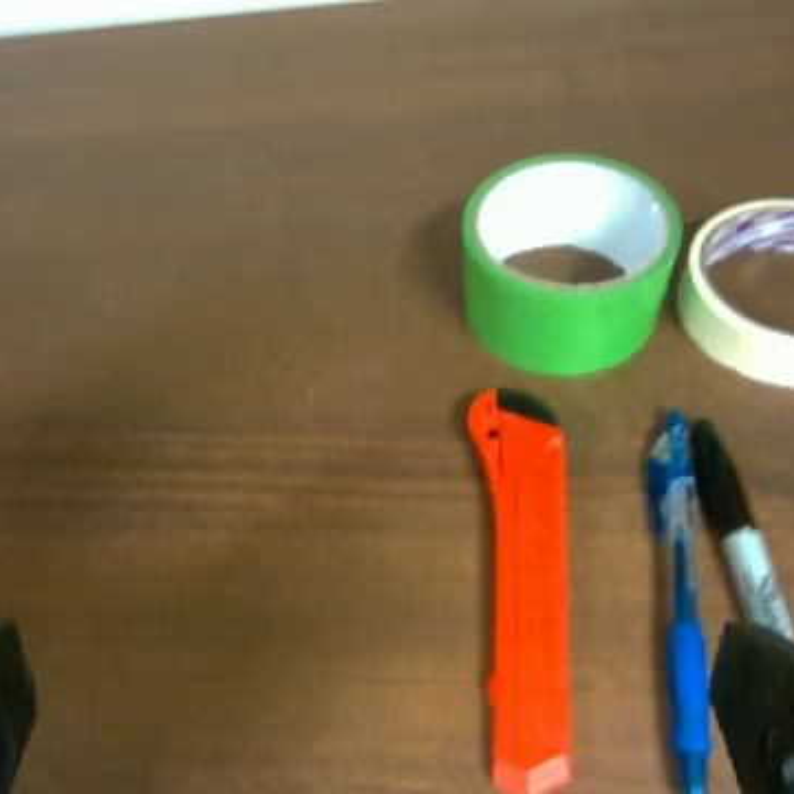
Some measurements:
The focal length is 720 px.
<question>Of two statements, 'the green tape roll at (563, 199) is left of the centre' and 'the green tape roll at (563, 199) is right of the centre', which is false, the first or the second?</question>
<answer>the first</answer>
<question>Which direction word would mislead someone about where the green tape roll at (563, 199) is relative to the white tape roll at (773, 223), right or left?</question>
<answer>right</answer>
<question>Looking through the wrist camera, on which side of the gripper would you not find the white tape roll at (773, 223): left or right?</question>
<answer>left</answer>
